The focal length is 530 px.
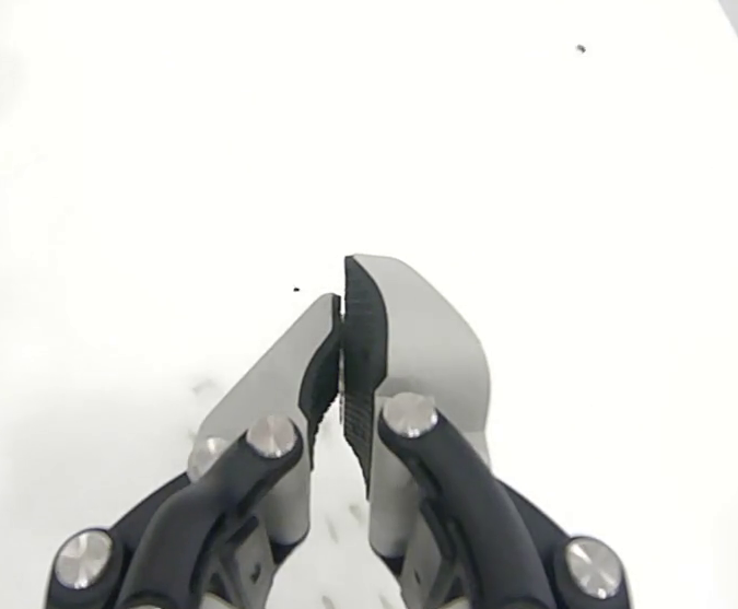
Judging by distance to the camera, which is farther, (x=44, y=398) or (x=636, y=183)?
(x=636, y=183)

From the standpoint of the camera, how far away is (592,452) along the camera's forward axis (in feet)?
0.632

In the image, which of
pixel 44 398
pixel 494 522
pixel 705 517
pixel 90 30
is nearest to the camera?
pixel 494 522

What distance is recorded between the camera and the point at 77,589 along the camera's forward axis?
61 mm

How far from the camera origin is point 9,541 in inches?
5.67

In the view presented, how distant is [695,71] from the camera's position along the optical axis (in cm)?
24.1

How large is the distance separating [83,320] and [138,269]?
0.024 metres

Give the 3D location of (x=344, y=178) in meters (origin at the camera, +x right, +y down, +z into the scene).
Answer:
(-0.008, -0.046, 0.189)

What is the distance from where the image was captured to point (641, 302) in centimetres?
20.9

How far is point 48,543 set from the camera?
0.147 m

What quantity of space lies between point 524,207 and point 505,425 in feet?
0.271

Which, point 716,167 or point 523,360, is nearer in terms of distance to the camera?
point 523,360

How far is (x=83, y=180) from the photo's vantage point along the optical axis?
166mm

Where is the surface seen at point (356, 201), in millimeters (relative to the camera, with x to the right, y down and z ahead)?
(-3, -38, 188)

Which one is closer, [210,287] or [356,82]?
[210,287]

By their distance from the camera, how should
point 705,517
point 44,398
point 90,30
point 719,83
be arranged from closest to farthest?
point 44,398
point 90,30
point 705,517
point 719,83

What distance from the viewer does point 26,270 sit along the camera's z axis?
15.7cm

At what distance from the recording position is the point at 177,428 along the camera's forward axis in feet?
0.526

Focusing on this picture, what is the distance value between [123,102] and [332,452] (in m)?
0.142

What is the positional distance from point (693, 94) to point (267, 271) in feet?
0.678

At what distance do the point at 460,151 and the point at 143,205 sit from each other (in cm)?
11.9

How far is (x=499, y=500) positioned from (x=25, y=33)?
0.213 m

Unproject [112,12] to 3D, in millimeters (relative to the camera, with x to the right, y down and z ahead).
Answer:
(-95, -110, 179)
